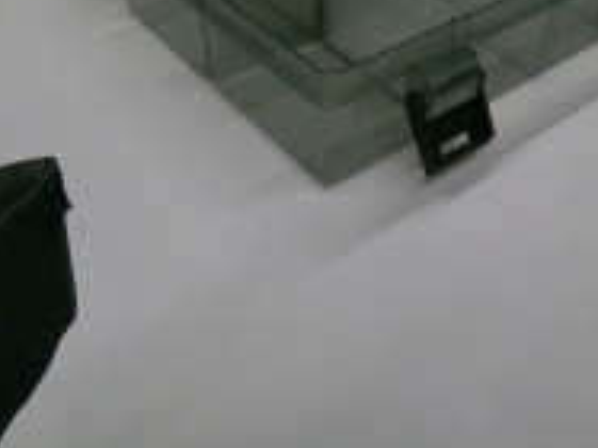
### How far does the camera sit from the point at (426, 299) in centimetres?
about 17.6 cm

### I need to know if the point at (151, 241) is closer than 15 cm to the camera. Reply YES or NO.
NO

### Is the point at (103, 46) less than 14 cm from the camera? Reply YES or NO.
NO

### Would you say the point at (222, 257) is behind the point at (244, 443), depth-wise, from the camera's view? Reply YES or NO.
YES

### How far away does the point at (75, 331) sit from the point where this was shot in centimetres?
about 17.2 cm

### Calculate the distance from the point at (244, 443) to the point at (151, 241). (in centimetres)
about 6.3 cm

